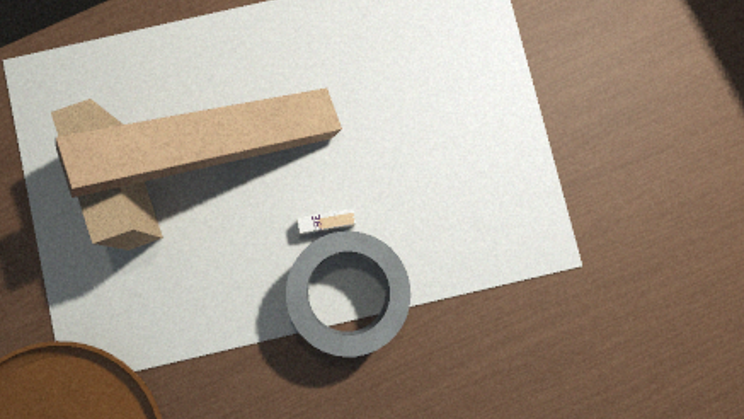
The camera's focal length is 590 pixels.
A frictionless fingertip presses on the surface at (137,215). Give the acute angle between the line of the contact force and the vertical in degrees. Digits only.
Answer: 89
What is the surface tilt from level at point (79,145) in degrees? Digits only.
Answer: 25
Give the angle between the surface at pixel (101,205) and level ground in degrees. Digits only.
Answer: 0
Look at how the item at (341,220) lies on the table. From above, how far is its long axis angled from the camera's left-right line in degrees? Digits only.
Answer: 10
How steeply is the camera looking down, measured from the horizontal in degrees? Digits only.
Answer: 82
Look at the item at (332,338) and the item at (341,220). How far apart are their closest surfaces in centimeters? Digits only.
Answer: 0.7
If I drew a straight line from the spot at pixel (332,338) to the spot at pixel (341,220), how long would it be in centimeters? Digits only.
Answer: 11.3
